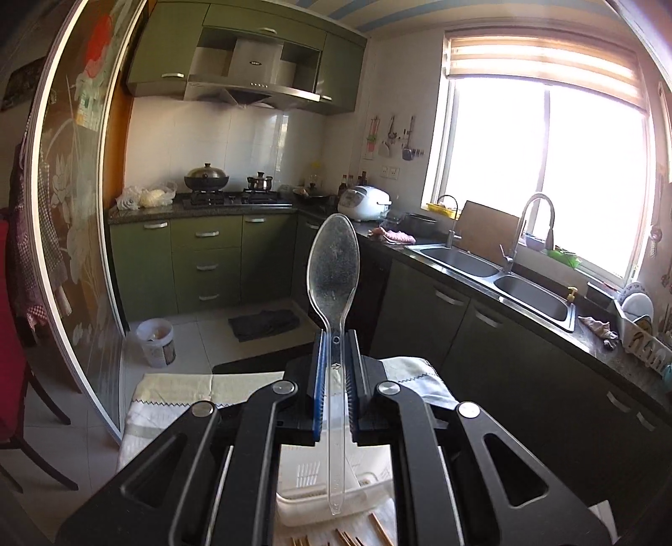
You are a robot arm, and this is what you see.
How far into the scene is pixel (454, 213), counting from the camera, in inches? Close to 54.8 in.
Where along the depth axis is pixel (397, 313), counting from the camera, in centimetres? Close to 111.0 cm.
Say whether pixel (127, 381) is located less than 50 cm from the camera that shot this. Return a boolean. false
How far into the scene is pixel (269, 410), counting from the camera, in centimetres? Depth: 6.7 cm.
